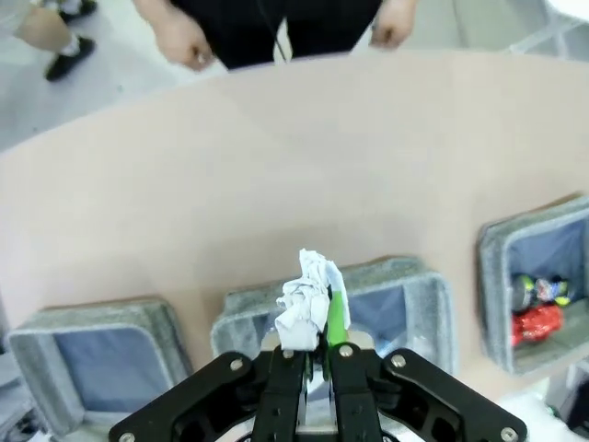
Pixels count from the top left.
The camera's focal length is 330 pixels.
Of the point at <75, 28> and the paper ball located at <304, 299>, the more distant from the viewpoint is the point at <75, 28>.
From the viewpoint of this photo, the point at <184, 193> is 16.5 inches away.
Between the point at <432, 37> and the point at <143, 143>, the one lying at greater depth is the point at <432, 37>.
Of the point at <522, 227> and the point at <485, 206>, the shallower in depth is the point at <522, 227>.
